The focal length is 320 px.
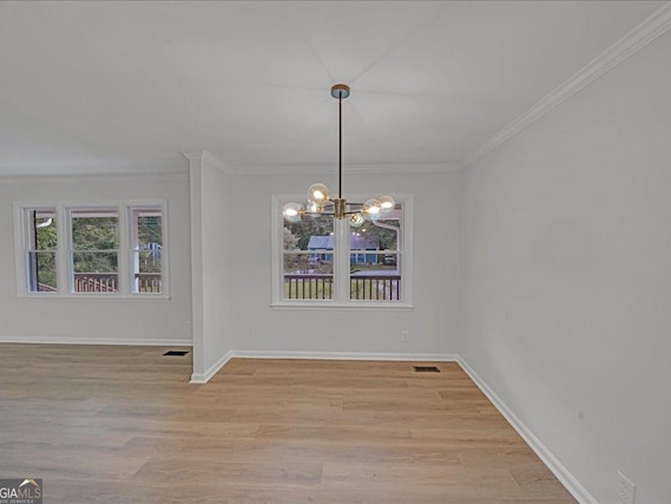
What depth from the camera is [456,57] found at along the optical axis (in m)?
1.74

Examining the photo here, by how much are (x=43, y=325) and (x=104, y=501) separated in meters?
4.39

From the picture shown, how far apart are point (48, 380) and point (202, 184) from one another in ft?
9.24

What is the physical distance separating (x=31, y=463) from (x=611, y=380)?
12.4 ft

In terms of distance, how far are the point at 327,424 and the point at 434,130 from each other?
2.79m

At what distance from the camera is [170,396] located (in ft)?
10.9

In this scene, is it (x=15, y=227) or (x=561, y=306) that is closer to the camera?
(x=561, y=306)

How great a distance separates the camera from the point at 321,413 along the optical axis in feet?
9.64

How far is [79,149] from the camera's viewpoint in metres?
3.62

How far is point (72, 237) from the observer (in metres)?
5.09

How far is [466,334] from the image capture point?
12.9 feet

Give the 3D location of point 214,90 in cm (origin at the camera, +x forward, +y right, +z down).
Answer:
(217, -81, -108)

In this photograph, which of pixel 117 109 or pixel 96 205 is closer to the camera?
pixel 117 109

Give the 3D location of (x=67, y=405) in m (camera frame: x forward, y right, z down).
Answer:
(3.13, -2.55, 1.46)

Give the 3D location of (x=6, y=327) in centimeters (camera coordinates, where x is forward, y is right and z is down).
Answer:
(508, -506, 116)

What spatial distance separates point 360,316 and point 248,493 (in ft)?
8.37

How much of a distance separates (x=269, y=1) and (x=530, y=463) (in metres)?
3.17

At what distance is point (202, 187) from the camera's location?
3584 millimetres

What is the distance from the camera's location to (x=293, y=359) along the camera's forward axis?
14.1 ft

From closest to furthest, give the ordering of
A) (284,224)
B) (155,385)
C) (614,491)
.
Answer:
(614,491)
(155,385)
(284,224)

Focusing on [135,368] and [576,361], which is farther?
[135,368]

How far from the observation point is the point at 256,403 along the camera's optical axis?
3.15m

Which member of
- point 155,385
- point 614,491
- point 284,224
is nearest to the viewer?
point 614,491
